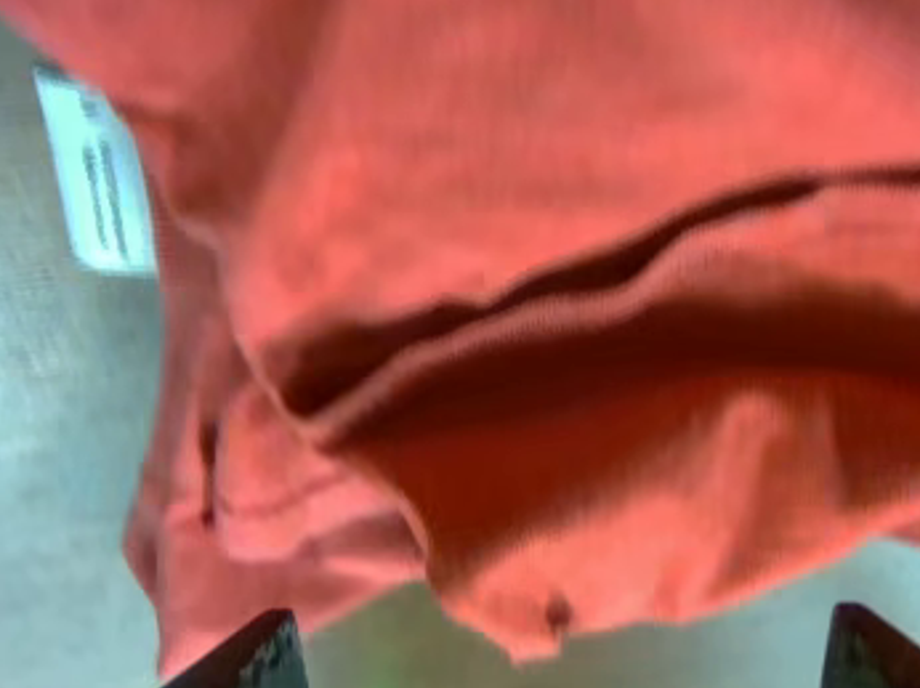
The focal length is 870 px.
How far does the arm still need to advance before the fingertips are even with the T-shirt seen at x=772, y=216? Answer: Estimated 2.4 inches.
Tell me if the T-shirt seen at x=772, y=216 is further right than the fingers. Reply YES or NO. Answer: YES
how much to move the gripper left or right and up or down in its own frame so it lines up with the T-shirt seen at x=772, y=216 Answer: The gripper should go 1.3 inches to the right and 1.2 inches up.
